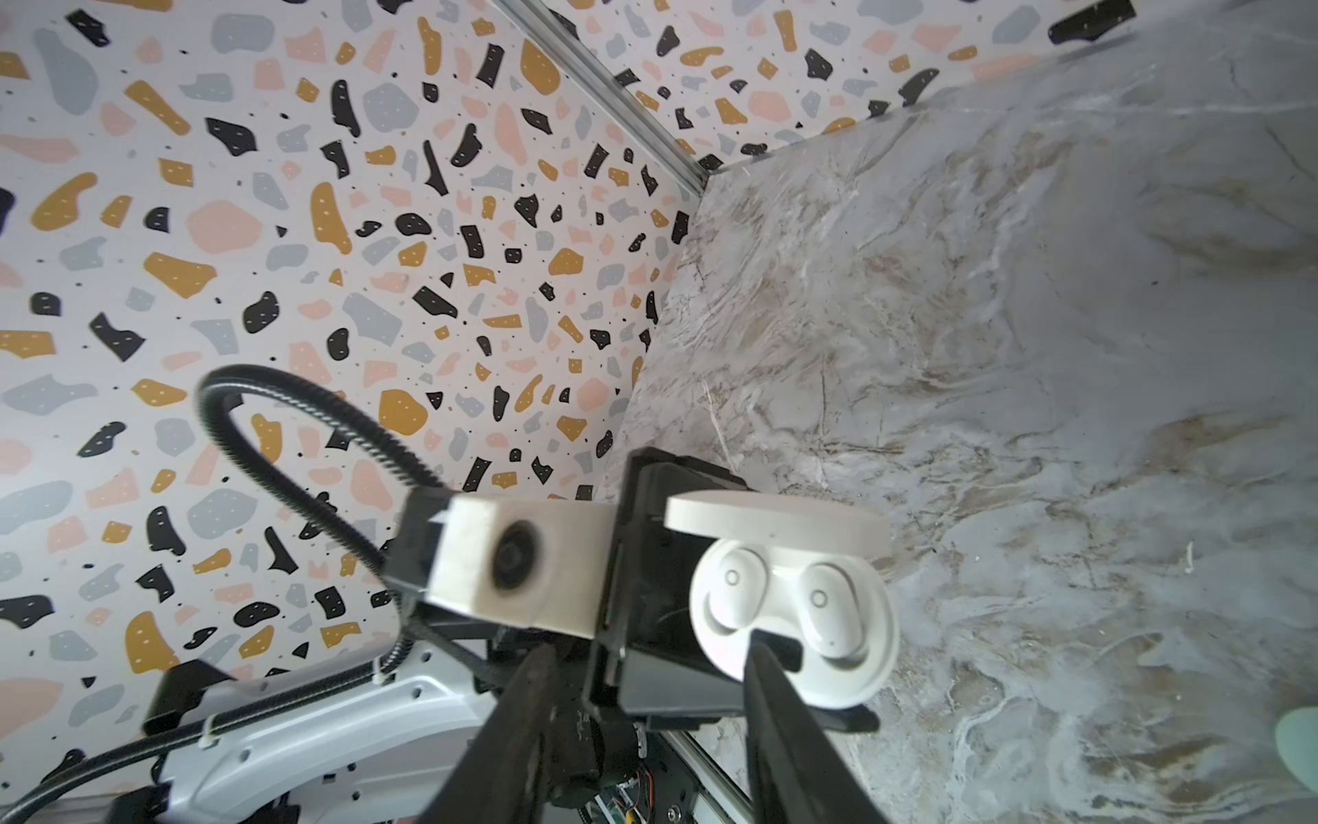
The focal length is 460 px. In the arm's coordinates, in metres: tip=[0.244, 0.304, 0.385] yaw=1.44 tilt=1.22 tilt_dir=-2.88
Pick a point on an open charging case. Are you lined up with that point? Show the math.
Open charging case: pixel (872, 663)
Where the gripper would land if it went straight down: (1047, 709)
Offset right in the picture: about 0.022 m (as if seen from straight overhead; perspective puts the point's pixel left of the landing spot)
Offset up in the picture: about 0.003 m
Picture right, in the arm's axes = (cos(yaw), sin(yaw)) = (cos(1.44), sin(1.44)) = (0.130, 0.991)
Picture up, in the arm's axes = (-sin(yaw), cos(yaw)) = (-0.991, 0.130)
Move = offset right * picture right + offset up * picture up = 0.022 * (0.130, 0.991) + 0.003 * (-0.991, 0.130) = (0.000, 0.022) m
New position = tip + move = (0.244, 0.304) + (0.000, 0.022) = (0.244, 0.326) m
Distance to move = sqrt(0.000^2 + 0.022^2) = 0.022 m
Lined up (within 0.02 m)? 0.022 >= 0.02, so no
